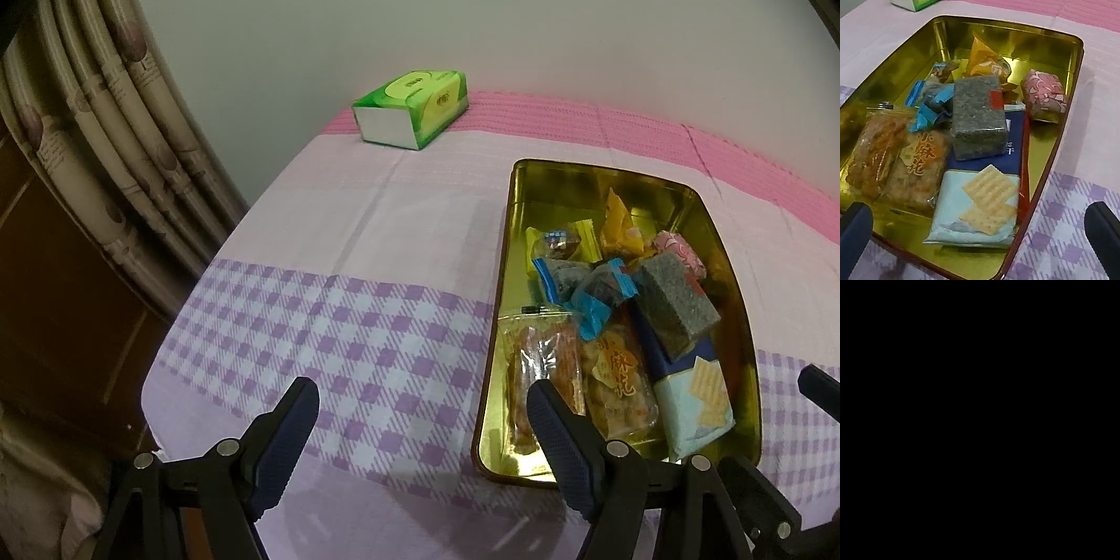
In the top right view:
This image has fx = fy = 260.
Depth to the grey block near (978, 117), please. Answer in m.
0.172
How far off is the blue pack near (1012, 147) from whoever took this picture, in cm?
18.6
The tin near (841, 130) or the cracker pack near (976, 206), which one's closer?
cracker pack
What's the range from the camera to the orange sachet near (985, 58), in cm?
23.3
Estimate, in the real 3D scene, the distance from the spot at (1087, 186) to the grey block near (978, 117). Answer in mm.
101
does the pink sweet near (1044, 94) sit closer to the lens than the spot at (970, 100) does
no
